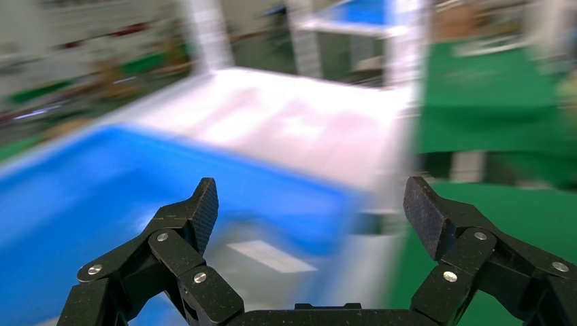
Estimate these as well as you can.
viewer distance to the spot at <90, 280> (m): 0.087
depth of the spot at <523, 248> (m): 0.099
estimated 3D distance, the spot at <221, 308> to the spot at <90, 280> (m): 0.043
